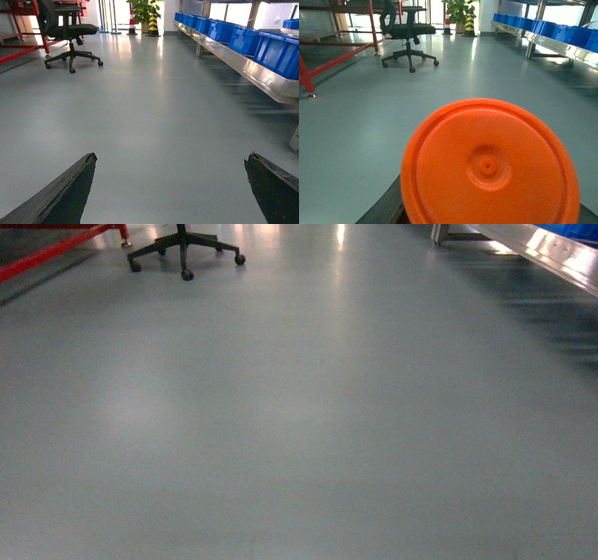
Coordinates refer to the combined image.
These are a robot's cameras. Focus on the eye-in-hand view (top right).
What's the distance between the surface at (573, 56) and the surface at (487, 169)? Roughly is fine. 186 cm.
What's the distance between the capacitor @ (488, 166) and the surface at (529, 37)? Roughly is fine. 262 cm.
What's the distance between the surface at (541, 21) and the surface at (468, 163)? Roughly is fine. 253 cm.
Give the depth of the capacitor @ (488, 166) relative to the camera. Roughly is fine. 7 cm.
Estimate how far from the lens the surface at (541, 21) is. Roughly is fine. 212 cm.
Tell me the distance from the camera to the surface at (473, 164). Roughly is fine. 7 cm.
